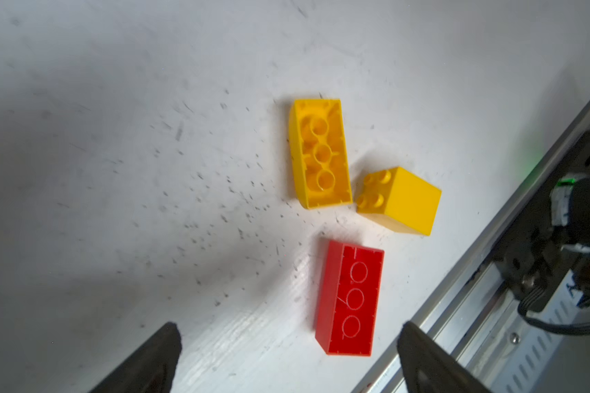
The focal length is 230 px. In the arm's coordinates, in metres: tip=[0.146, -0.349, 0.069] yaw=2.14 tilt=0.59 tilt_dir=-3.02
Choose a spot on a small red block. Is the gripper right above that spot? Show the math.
Small red block: at (354, 263)
Spot straight below the gripper: (259, 288)
Offset right in the picture: about 0.057 m
Offset up in the picture: about 0.016 m
Picture right, in the arm's axes = (cos(yaw), sin(yaw)) = (cos(2.14), sin(2.14)) = (-0.539, 0.842)
Picture up, in the arm's axes = (-sin(yaw), cos(yaw)) = (-0.842, -0.539)
Move = offset right * picture right + offset up * picture up = 0.057 * (-0.539, 0.842) + 0.016 * (-0.842, -0.539) = (-0.044, 0.039) m
Goal = tip + move = (0.146, -0.349) + (-0.044, 0.039) = (0.102, -0.310) m
Length of the move = sqrt((-0.044)^2 + 0.039^2) = 0.059 m
Lined up (within 0.02 m)? 0.059 >= 0.02, so no
